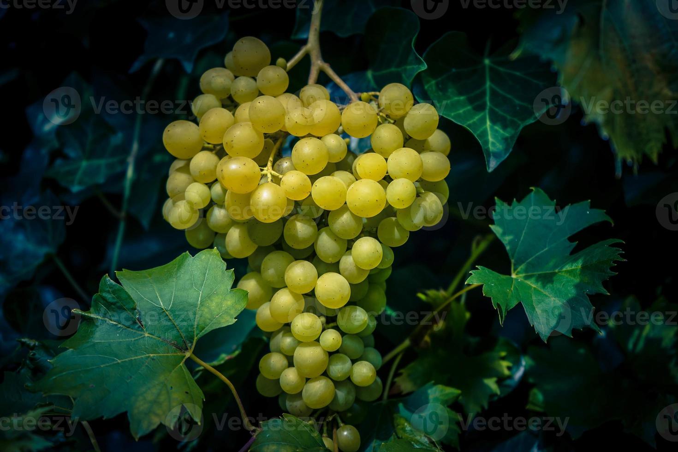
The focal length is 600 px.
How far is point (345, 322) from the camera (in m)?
0.260
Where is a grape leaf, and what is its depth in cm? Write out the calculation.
Position in the image: (145, 341)
Endpoints: (74, 412), (224, 264)
Size in the image = √((224 − 74)² + (412 − 264)²) = 211 px
Real size ≈ 8.9 cm
Distance from the camera = focal length × real size / size in the image = 600 × 8.9 / 211 = 25.3 cm
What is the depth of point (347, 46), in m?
0.343
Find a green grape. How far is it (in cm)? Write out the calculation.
Position in the image: (239, 175)
Endpoints: (217, 170), (259, 177)
Size in the image = √((259 − 217)² + (177 − 170)²) = 43 px
Real size ≈ 1.7 cm
Distance from the camera = focal length × real size / size in the image = 600 × 1.7 / 43 = 23.7 cm
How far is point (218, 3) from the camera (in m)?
0.350
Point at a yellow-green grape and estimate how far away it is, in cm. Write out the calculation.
Position in the image: (365, 198)
Endpoints: (346, 196), (385, 199)
Size in the image = √((385 − 346)² + (199 − 196)²) = 39 px
Real size ≈ 1.6 cm
Distance from the camera = focal length × real size / size in the image = 600 × 1.6 / 39 = 24.6 cm
